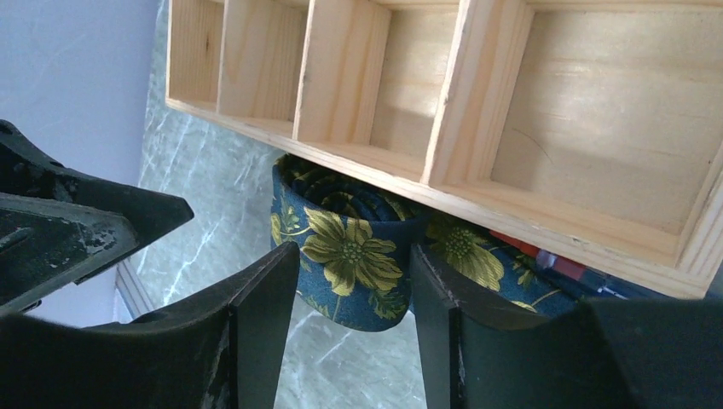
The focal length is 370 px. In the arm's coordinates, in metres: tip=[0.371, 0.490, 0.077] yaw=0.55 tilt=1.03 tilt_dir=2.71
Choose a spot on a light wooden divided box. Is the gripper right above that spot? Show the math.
Light wooden divided box: at (523, 111)
Going straight down, the gripper lands at: (353, 249)
Gap right in the picture ≈ 0.044 m
Gap up in the picture ≈ 0.057 m
Picture right, in the arm's axes = (cos(yaw), sin(yaw)) = (cos(0.55), sin(0.55)) = (0.853, 0.523)
Picture up, in the arm's axes = (-sin(yaw), cos(yaw)) = (-0.523, 0.853)
Move = gap right × picture right + gap up × picture up = 0.044 × (0.853, 0.523) + 0.057 × (-0.523, 0.853) = (0.008, 0.072) m
Goal = tip + move = (0.371, 0.490) + (0.008, 0.072) = (0.379, 0.562) m
Length of the move = √(0.008² + 0.072²) = 0.072 m
Lined up (within 0.02 m)? 0.072 ≥ 0.02, so no
